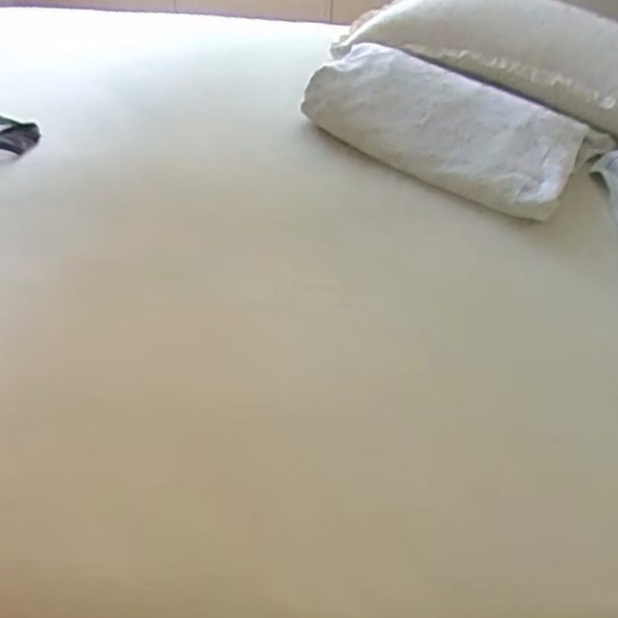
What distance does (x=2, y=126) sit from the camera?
4.048 feet

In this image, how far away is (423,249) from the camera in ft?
3.66

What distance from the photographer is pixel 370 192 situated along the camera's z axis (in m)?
1.21

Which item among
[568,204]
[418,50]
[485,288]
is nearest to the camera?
[485,288]

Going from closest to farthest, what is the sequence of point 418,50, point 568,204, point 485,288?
point 485,288 < point 568,204 < point 418,50

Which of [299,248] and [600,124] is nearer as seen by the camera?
[299,248]

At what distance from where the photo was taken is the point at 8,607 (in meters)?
0.71

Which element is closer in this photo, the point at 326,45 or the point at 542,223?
the point at 542,223

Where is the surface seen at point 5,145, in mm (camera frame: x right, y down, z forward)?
(-567, -305, 1220)

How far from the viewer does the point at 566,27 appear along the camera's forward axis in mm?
1360

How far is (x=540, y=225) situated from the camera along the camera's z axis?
3.721ft

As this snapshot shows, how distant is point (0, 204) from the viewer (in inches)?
43.80

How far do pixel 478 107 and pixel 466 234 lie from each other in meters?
0.28

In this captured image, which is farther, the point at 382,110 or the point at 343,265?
the point at 382,110

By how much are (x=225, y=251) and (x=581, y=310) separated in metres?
0.57

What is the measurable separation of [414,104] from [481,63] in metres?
0.27

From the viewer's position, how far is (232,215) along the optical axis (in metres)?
1.12

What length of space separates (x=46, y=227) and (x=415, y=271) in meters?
0.62

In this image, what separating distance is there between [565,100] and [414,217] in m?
0.46

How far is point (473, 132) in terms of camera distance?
3.973ft

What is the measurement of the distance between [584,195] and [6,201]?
3.370 feet

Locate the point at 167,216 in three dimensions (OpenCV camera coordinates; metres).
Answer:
(-0.236, -0.155, 1.093)

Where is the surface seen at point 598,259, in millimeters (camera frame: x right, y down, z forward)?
(475, -81, 1072)
